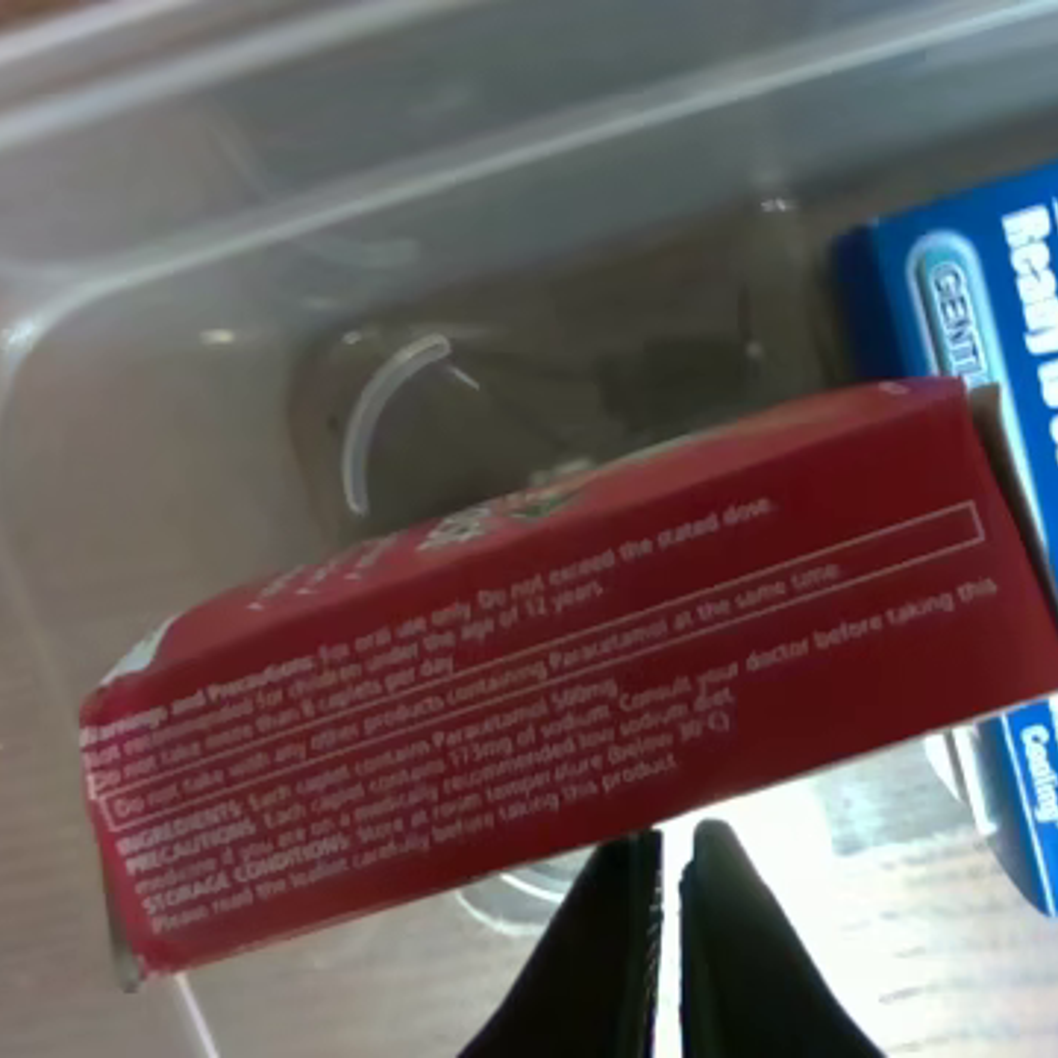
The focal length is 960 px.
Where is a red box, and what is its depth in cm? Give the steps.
Location: (750, 603)
Edge pixels: (94, 818), (1013, 518)
Apparent size = √((1013 − 94)² + (818 − 518)²) = 967 px
Physical size ≈ 7.7 cm
Depth = focal length × physical size / apparent size = 960 × 7.7 / 967 = 7.6 cm
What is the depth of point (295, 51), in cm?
14.2
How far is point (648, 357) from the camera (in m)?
0.151
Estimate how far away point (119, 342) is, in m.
0.150
